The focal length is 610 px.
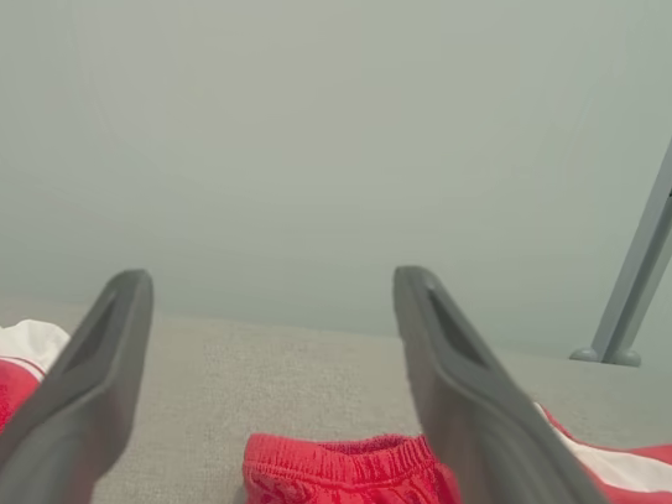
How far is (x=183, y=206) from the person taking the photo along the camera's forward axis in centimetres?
72.7

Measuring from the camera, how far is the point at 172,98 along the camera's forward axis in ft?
2.228

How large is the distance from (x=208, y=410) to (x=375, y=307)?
1.560 ft

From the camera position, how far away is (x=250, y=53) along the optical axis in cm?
67.5

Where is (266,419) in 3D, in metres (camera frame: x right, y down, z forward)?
(-0.042, 0.100, 0.365)

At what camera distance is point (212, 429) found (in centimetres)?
34.5

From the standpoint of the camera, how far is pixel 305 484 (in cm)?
27.1

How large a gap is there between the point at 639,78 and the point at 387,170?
0.323m

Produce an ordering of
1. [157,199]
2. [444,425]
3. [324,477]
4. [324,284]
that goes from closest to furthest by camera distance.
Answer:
1. [444,425]
2. [324,477]
3. [157,199]
4. [324,284]

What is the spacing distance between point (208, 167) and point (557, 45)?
433mm

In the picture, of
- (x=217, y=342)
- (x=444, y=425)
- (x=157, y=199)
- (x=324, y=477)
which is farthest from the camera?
(x=157, y=199)

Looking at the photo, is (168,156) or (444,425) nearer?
(444,425)

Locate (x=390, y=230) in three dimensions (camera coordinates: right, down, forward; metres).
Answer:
(0.068, -0.026, 0.783)

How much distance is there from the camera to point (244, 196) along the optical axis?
0.735 m

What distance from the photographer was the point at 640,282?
34.52 inches

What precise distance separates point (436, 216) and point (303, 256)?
17.5 cm

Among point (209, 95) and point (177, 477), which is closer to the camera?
point (177, 477)

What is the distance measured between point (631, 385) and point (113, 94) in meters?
0.588

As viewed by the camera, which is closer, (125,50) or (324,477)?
(324,477)

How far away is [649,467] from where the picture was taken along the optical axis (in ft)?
1.002

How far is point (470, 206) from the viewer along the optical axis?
31.03 inches

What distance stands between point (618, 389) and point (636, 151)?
0.401 meters

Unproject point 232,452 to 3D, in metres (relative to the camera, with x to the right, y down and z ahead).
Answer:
(-0.056, 0.109, 0.329)
